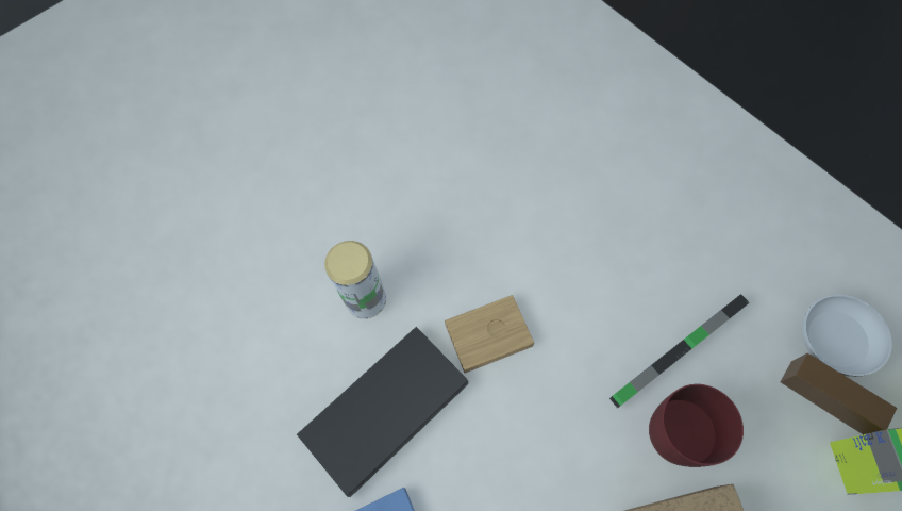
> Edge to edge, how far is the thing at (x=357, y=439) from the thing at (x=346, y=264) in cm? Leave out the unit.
5
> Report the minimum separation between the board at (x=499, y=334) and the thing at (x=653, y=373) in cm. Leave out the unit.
11
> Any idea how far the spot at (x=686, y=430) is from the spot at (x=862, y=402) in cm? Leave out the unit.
19
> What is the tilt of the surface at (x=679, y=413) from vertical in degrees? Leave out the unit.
90
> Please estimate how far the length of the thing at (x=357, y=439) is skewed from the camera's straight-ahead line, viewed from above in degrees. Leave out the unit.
51
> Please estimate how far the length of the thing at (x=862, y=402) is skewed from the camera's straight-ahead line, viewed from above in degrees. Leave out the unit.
49
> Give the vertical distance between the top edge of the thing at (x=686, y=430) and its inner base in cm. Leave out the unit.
7
